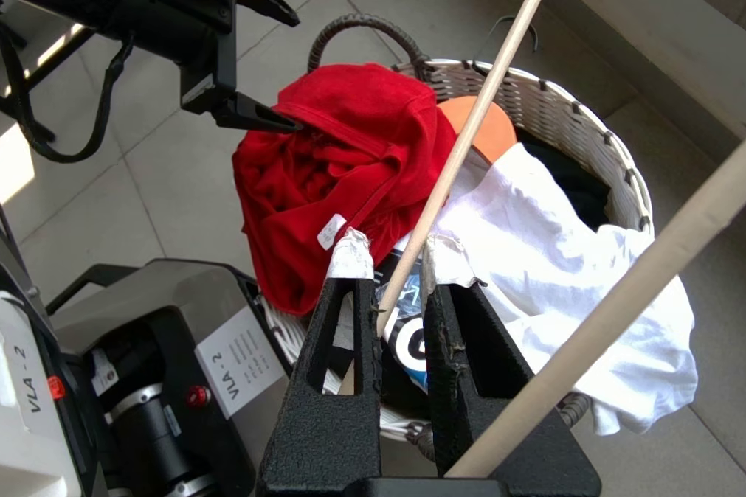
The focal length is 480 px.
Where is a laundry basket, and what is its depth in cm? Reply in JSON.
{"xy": [542, 108], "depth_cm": 44.2}
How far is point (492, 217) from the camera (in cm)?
42.5
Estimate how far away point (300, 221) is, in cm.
41.5
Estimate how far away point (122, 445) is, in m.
0.668
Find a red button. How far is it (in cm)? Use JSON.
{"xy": [57, 389], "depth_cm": 45.3}
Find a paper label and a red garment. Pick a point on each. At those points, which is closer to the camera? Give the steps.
Paper label: pixel (234, 352), depth ~ 57.7 cm
Red garment: pixel (352, 168), depth ~ 41.0 cm
Depths: 41.0 < 57.7
Closer: red garment
